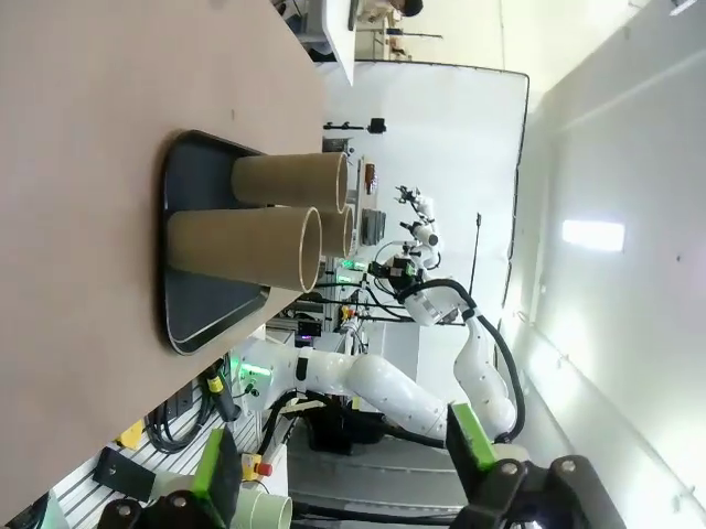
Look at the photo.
Prompt: Would you say the gripped matte khaki-tan tapered tumbler seen at (268, 247) is wider than 0.03m?
[A] Yes
[B] No
Response: [A]

Prompt: What is the true length of the gripped matte khaki-tan tapered tumbler seen at (268, 247), not its size in pixels?
[A] 0.167m
[B] 0.325m
Response: [A]

Prompt: Give the depth of the cup seen at (337, 225) relative to the camera.
[A] 0.311m
[B] 0.605m
[C] 0.159m
Response: [B]

Prompt: Please estimate how far the cup seen at (337, 225) lies from the gripped matte khaki-tan tapered tumbler seen at (268, 247).
[A] 0.250m
[B] 0.466m
Response: [A]

